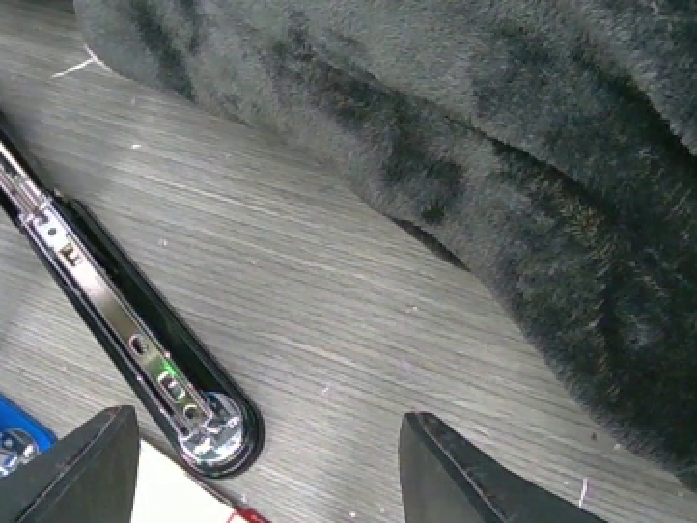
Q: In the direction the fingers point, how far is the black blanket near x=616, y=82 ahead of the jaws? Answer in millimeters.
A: Still 59mm.
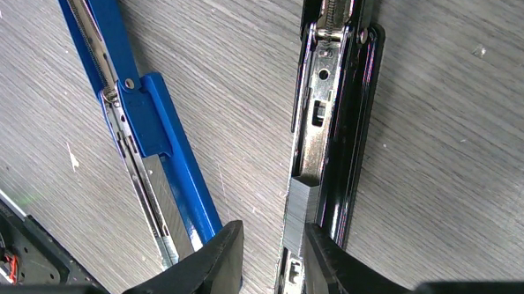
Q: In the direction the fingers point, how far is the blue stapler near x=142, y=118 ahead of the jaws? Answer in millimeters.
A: Still 76mm.
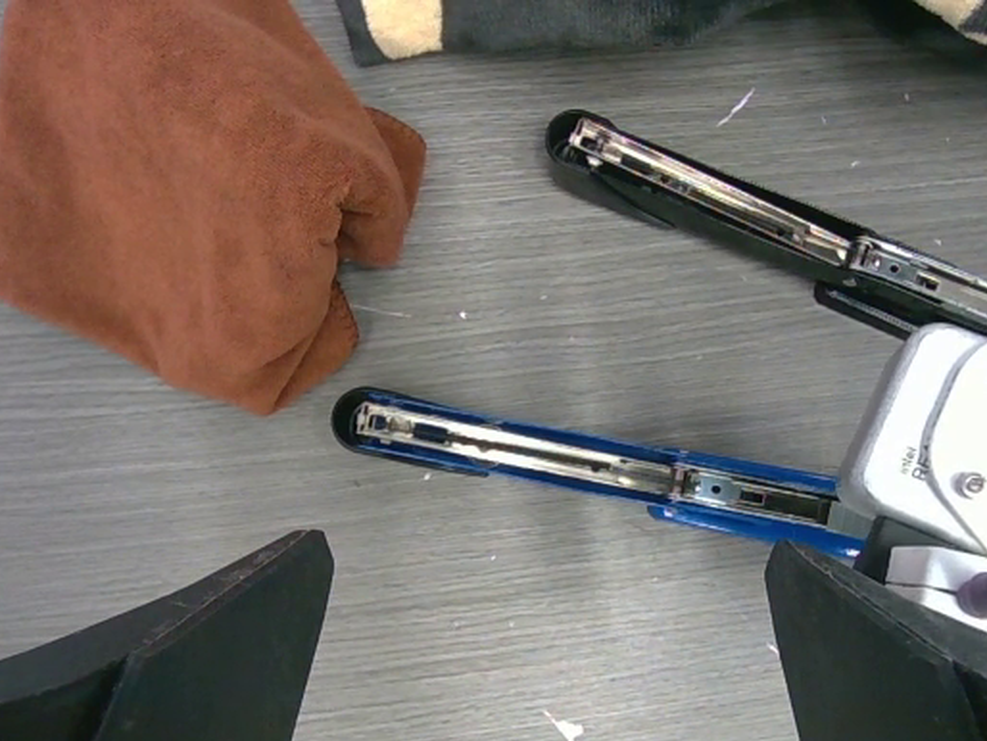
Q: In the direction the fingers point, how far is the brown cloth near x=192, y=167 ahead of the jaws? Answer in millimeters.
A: Still 153mm.
